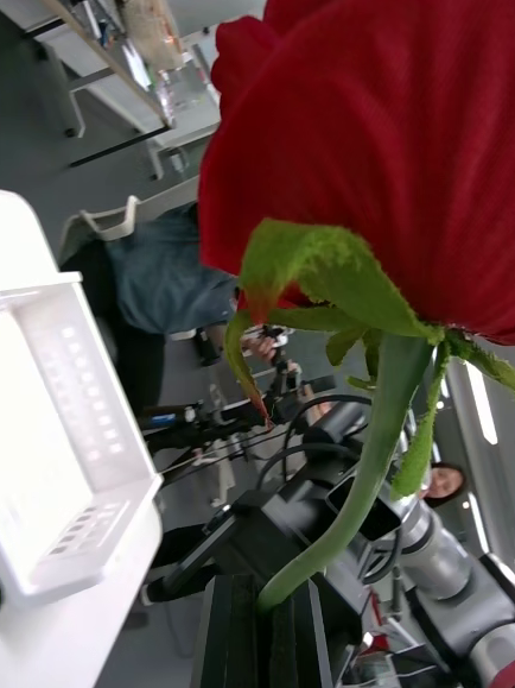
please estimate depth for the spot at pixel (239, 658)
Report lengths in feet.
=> I'd estimate 0.3 ft.
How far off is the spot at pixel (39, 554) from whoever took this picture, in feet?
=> Estimated at 2.0 ft.
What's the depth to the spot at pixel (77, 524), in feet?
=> 2.2 ft from the camera.
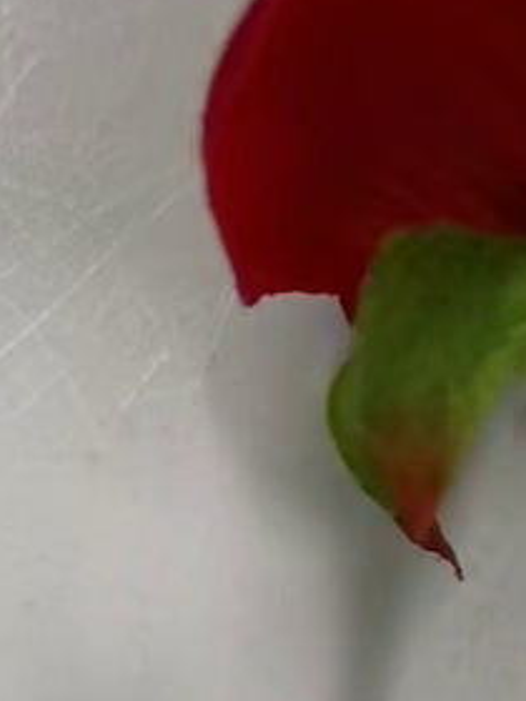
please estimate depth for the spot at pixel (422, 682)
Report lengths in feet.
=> I'd estimate 0.3 ft.
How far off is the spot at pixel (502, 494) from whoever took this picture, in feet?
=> Estimated at 0.3 ft.
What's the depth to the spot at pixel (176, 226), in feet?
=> 0.3 ft from the camera.
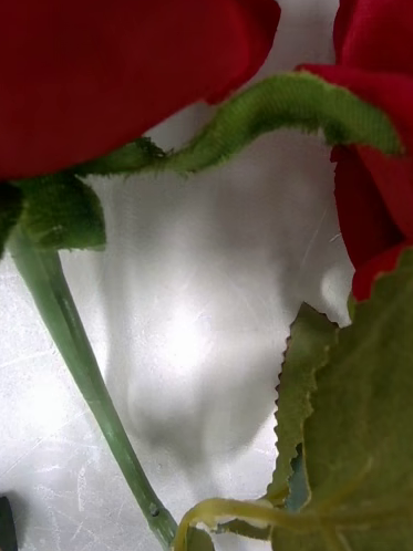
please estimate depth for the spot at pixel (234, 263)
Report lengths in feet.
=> I'd estimate 0.3 ft.
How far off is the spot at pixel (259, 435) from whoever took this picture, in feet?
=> Estimated at 0.3 ft.
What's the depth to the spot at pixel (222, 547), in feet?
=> 0.4 ft from the camera.
